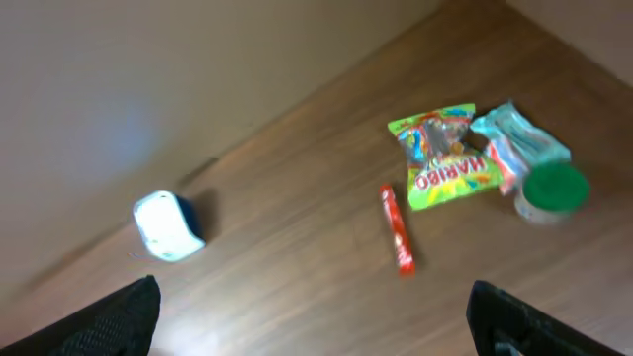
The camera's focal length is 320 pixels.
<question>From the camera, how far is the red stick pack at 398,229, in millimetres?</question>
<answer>519 millimetres.</answer>
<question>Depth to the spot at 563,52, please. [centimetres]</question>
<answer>55.8 centimetres.</answer>
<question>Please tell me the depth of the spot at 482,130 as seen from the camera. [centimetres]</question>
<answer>52.7 centimetres.</answer>
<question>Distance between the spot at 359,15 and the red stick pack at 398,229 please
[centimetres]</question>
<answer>40.0 centimetres.</answer>
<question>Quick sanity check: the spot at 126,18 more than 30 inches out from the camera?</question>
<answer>No.</answer>
